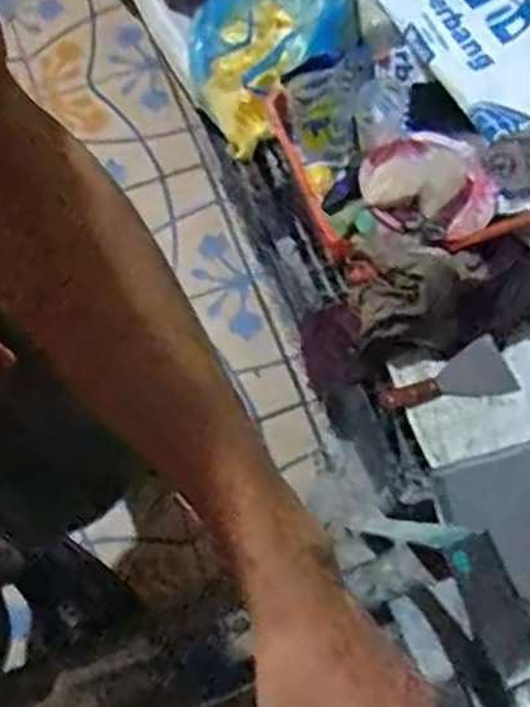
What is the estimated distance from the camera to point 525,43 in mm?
1257

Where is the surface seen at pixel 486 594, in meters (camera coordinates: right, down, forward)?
(0.200, 0.218, 0.745)

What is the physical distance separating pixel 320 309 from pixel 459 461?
329mm

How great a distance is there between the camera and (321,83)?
132.0 centimetres

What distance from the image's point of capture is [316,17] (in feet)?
4.609

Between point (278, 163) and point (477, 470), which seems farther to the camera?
point (278, 163)

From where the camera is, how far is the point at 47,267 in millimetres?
349

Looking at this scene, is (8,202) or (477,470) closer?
(8,202)

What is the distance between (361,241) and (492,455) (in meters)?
0.375

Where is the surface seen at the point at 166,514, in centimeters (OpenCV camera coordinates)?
(-15.4, 25.3, 128.5)

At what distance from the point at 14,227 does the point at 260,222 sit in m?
1.087

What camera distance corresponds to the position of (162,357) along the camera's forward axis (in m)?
0.350

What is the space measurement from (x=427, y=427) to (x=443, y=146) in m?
0.443

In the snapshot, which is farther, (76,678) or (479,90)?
(479,90)

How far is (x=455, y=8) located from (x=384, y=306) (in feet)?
1.661

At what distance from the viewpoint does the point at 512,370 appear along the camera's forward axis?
4.200ft

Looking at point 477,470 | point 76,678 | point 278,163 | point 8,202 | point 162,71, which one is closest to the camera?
point 8,202

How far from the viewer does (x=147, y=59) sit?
1.594m

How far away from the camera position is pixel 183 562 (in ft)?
4.142

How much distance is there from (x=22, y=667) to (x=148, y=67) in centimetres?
109.8

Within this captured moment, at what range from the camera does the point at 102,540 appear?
1282 mm

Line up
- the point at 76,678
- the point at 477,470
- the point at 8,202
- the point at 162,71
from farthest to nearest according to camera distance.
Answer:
the point at 162,71 → the point at 477,470 → the point at 76,678 → the point at 8,202

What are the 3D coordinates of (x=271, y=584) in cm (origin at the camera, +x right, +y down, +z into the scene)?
(0.3, 9.5, 33.8)
